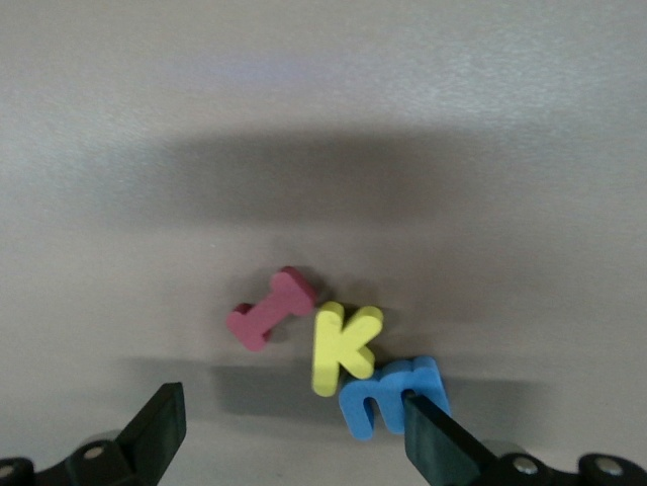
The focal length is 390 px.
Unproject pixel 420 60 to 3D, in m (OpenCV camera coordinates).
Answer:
(0.027, -0.053, 0.113)

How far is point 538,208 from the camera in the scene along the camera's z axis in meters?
0.116

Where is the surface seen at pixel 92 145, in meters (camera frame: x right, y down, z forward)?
(-0.083, -0.035, 0.138)

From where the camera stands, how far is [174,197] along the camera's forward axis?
0.451ft

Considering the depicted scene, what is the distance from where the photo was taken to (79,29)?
0.128 meters

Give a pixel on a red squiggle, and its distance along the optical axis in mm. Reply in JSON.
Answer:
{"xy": [271, 309], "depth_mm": 133}

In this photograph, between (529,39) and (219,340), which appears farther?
(219,340)

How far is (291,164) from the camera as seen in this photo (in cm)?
12.7

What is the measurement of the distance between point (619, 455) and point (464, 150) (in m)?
0.115

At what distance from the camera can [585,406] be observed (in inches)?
5.06

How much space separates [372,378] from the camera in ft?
0.446

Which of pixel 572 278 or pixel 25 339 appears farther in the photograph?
pixel 25 339

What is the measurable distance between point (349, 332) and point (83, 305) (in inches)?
4.28

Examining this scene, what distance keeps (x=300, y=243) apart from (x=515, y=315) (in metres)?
0.074

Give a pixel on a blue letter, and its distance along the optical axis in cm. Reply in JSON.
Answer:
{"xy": [391, 397], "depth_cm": 13.5}

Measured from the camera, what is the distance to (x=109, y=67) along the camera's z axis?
12.9 centimetres

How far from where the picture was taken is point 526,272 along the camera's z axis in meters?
0.122

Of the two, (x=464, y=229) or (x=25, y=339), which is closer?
(x=464, y=229)

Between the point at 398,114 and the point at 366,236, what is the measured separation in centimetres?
3.9
